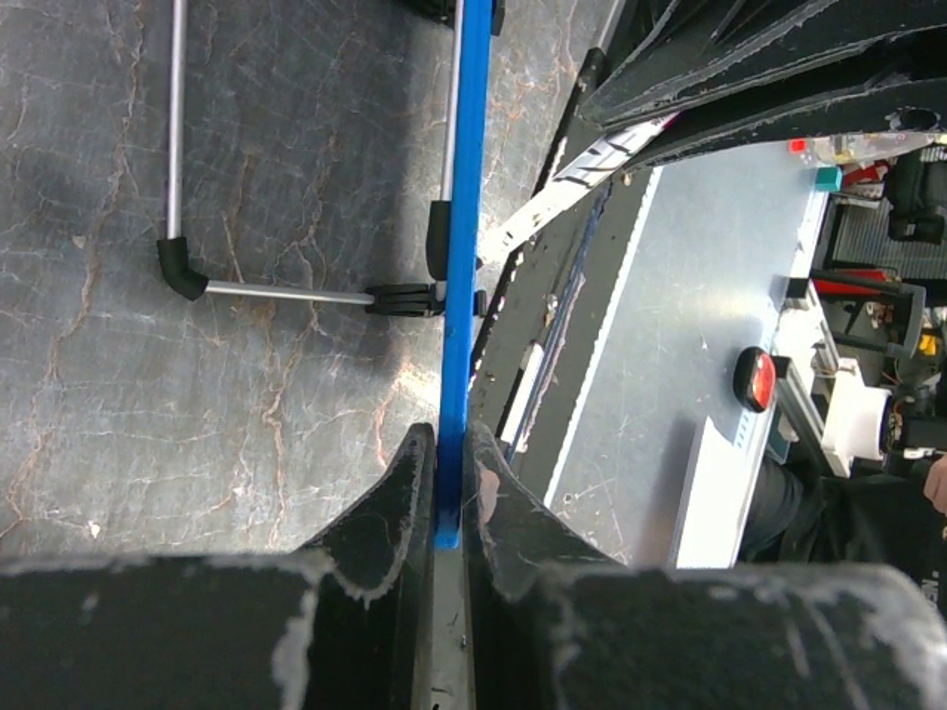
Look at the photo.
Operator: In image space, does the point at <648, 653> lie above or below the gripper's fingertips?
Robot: Below
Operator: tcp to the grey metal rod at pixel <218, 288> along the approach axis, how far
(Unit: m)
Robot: 0.109 metres
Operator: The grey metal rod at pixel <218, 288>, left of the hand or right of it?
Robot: Left
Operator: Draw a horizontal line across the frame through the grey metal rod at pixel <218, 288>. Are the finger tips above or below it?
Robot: Below
